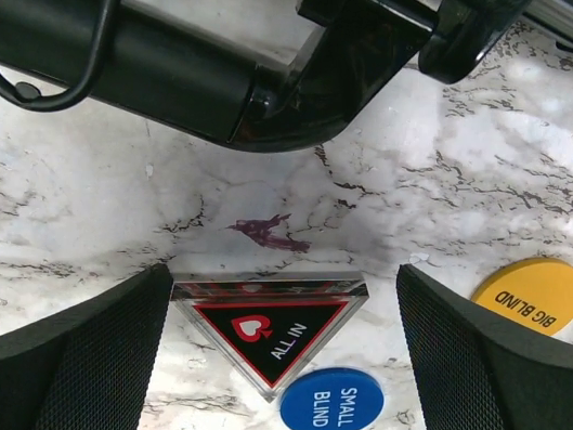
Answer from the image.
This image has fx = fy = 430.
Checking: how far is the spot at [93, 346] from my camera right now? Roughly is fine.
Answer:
10 centimetres
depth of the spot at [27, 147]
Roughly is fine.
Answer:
13 centimetres
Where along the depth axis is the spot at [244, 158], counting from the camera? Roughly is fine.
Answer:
13 centimetres
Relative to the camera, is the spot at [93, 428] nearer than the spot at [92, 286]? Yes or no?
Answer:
yes
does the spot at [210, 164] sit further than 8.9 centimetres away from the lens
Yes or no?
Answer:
yes
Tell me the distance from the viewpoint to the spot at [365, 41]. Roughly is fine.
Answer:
8 centimetres
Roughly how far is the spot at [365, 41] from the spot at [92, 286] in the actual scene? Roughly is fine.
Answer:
13 centimetres
